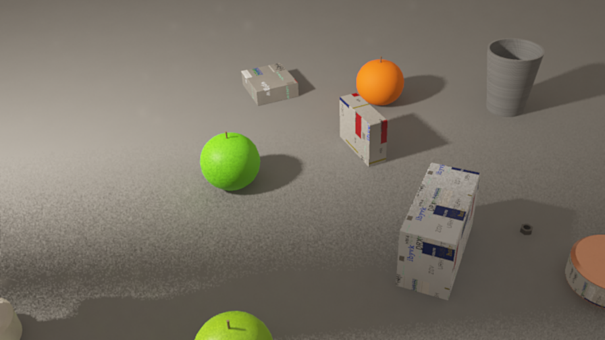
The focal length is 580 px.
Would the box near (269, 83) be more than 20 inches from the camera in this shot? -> yep
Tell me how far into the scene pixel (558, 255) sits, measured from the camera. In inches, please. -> 25.8
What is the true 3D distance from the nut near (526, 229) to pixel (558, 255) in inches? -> 1.8
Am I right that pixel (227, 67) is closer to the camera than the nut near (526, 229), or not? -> nope
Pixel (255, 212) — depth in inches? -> 29.2
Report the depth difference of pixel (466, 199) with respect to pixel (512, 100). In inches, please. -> -10.3
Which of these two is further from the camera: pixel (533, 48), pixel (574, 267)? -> pixel (533, 48)
